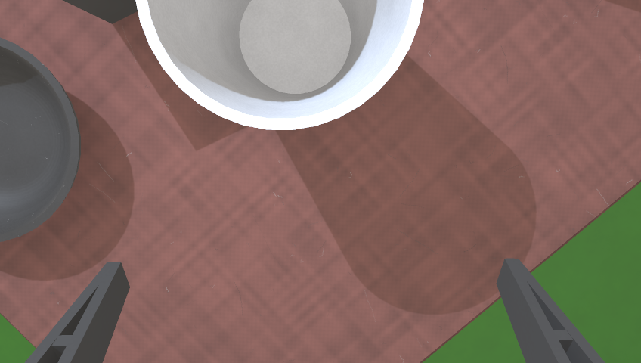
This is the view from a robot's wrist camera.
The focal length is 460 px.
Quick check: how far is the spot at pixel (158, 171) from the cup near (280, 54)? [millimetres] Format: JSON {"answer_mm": 72}
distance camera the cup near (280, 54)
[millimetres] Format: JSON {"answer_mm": 190}
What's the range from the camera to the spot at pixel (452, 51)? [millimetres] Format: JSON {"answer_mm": 194}
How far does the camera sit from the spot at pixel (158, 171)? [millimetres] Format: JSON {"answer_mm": 200}
